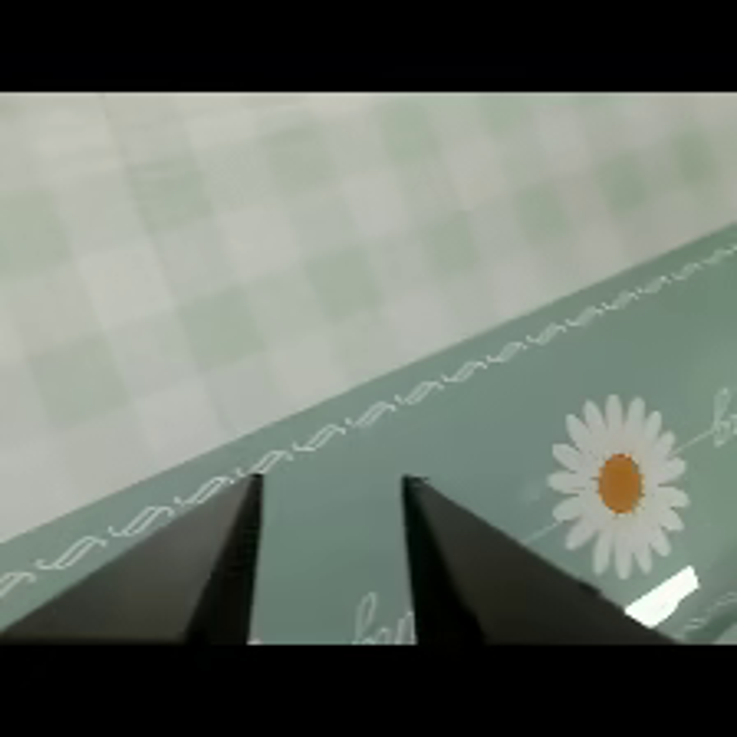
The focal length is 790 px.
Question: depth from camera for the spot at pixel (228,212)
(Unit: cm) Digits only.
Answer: 41.8

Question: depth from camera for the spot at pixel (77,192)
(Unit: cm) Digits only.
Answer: 38.6

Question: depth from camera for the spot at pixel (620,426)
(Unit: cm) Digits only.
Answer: 52.5

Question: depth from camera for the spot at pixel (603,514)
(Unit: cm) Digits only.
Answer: 51.1

